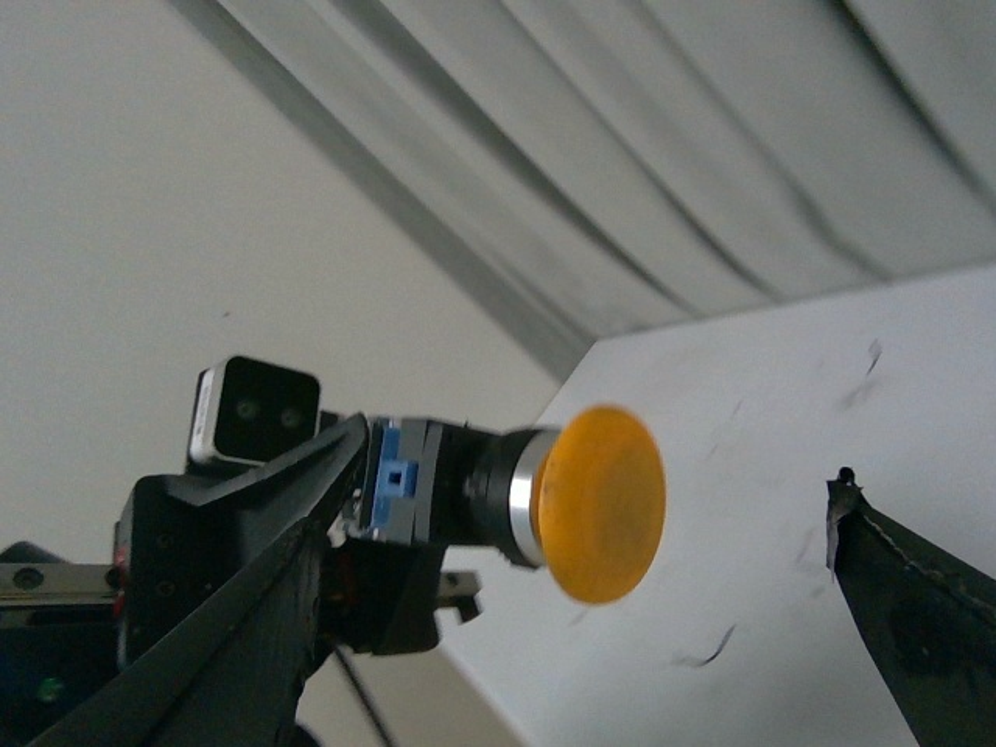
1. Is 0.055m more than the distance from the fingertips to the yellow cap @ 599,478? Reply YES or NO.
YES
